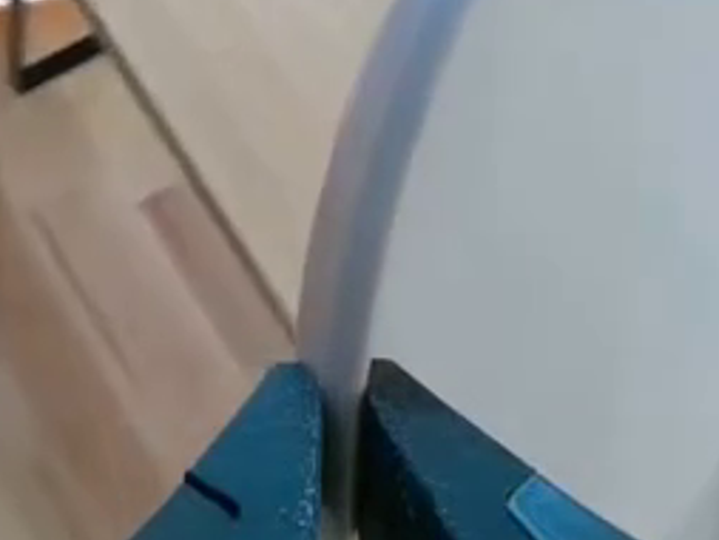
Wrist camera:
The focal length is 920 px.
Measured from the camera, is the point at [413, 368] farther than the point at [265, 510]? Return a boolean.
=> true
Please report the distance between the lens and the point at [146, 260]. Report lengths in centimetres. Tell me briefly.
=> 43.0 cm from the camera.
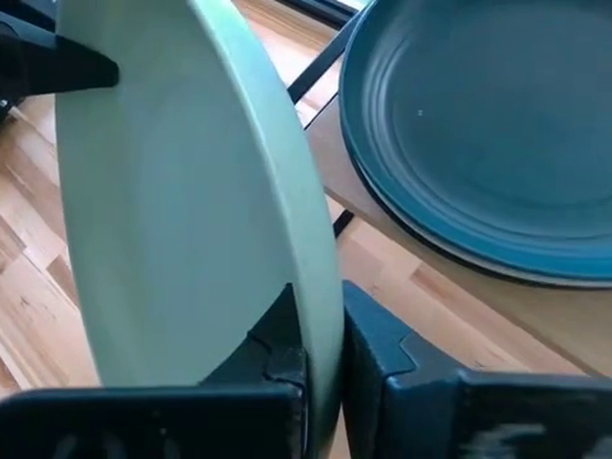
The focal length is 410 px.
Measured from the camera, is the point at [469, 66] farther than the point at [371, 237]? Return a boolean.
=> false
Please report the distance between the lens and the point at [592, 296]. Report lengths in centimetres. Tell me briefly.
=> 19.7 cm from the camera.
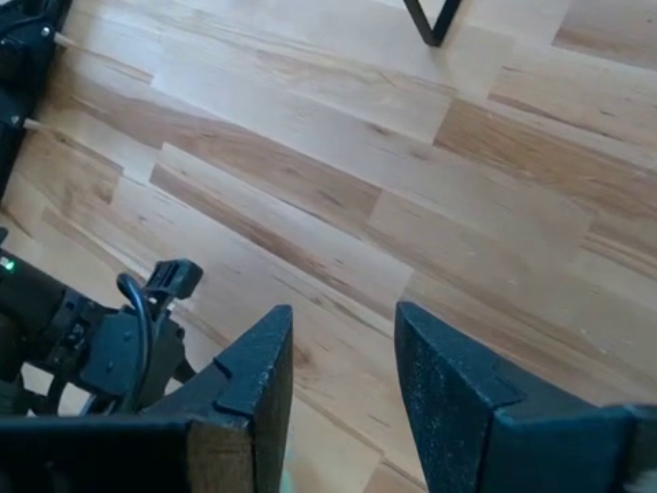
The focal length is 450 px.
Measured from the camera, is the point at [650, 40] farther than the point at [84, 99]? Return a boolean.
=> false
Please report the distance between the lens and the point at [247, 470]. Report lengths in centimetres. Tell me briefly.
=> 5.3 cm from the camera.
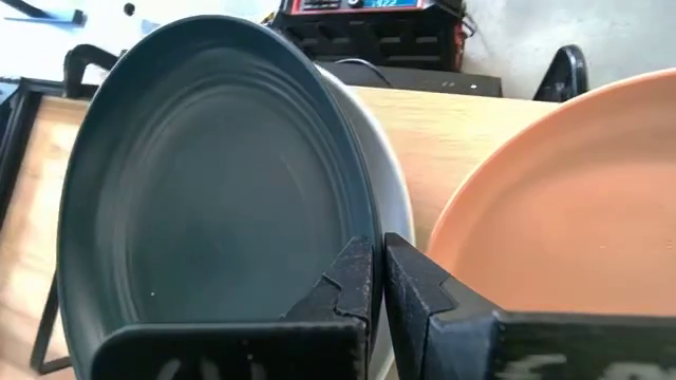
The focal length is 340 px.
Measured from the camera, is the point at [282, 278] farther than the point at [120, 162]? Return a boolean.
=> false
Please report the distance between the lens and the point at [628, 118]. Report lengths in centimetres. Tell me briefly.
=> 12.2 cm from the camera.
